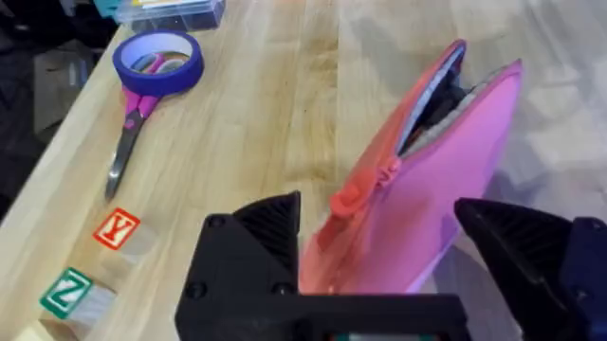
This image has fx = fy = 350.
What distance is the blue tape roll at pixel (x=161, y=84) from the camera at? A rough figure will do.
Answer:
38cm
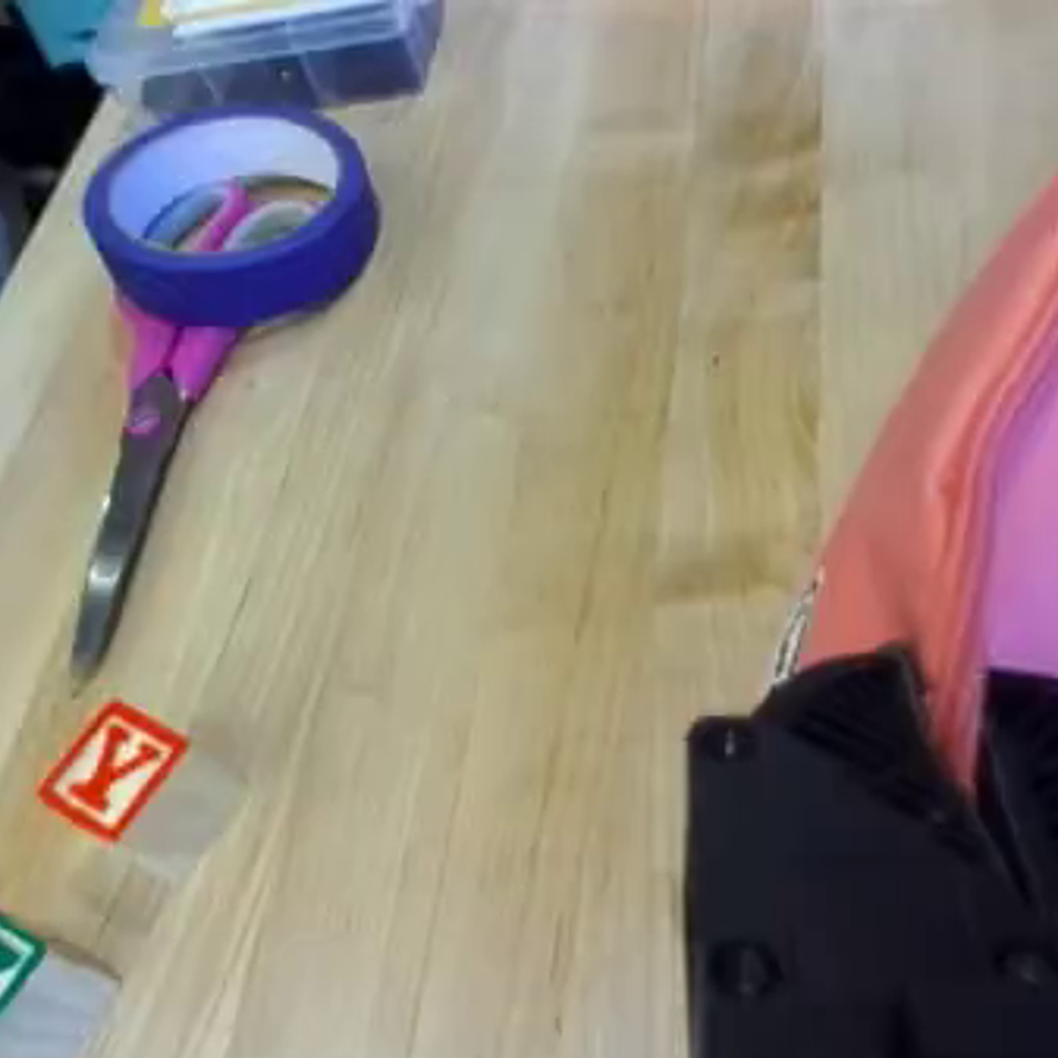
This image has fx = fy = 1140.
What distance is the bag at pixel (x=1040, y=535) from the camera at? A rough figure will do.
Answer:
22cm
